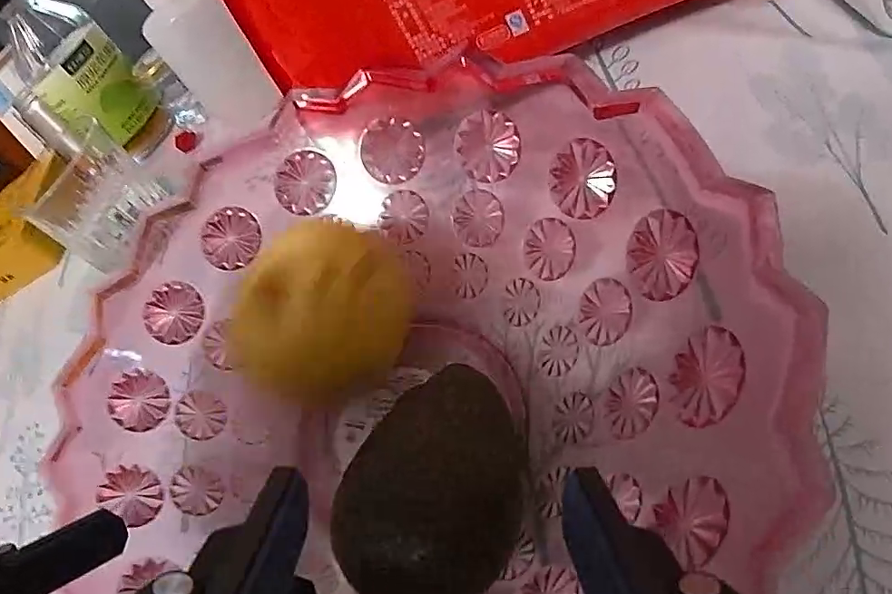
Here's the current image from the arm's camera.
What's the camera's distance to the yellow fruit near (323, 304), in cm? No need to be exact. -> 18 centimetres
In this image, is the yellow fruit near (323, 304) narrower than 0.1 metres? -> yep
